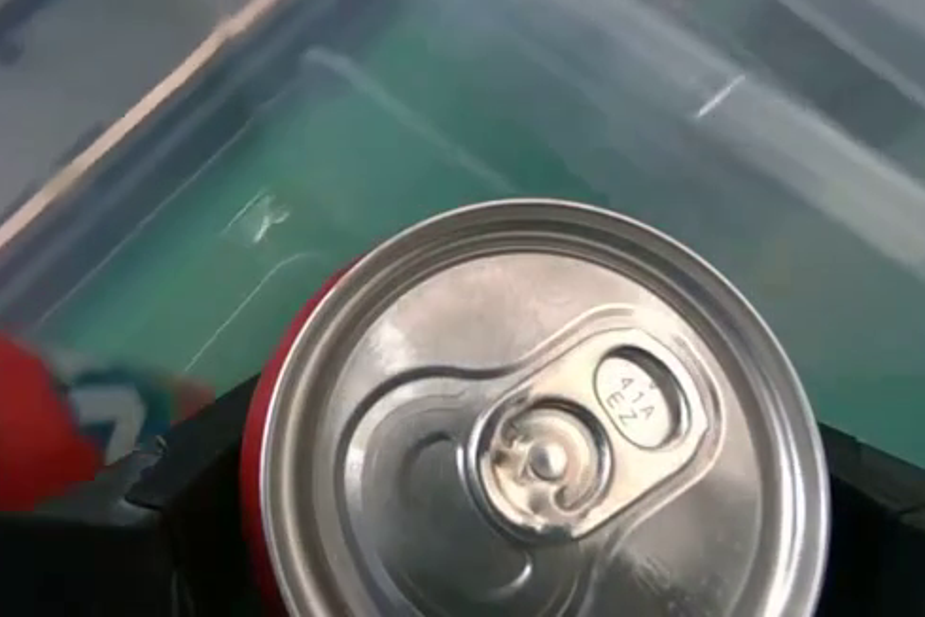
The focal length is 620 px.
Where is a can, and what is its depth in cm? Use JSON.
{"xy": [534, 453], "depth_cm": 6.4}
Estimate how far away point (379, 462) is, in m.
0.065
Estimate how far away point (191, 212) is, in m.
0.226
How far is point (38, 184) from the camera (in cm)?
23.2
